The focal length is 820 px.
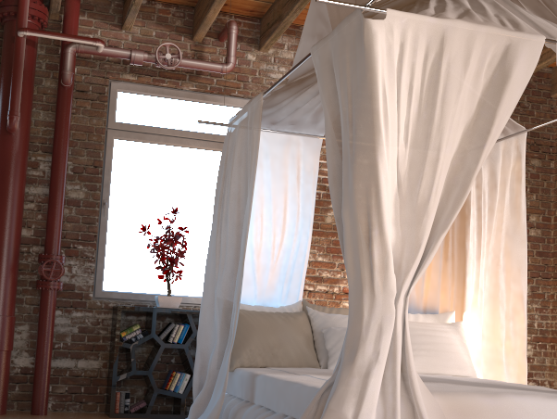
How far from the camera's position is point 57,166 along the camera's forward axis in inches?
244

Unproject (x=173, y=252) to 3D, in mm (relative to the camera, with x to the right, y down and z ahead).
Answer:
(-835, 344, 6476)

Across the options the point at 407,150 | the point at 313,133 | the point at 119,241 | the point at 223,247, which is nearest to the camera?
the point at 407,150

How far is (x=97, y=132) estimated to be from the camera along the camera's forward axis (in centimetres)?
656

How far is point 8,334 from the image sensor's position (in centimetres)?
590

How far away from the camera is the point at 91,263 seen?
6.42 metres

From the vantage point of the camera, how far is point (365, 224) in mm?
3387

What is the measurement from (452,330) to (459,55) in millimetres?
2624

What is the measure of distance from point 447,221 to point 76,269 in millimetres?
3740

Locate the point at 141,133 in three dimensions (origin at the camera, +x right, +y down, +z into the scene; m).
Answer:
(-1.14, -0.62, 6.75)

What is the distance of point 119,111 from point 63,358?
2.05 m

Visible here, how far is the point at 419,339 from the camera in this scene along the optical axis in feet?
18.1

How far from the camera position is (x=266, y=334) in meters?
5.14

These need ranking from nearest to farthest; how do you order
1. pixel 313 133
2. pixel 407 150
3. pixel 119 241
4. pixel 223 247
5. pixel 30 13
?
pixel 407 150 → pixel 223 247 → pixel 313 133 → pixel 30 13 → pixel 119 241

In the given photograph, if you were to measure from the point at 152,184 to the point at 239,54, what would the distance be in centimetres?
134

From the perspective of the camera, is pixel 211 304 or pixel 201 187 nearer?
pixel 211 304

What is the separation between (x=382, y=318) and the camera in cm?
331

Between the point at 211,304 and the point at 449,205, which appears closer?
the point at 449,205

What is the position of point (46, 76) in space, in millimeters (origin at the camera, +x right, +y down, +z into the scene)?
(-1842, -1050, 6491)

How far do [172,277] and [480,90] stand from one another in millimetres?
3392

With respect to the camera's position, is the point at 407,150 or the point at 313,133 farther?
the point at 313,133

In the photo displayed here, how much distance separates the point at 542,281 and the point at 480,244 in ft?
7.05

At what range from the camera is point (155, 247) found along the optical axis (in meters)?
6.28
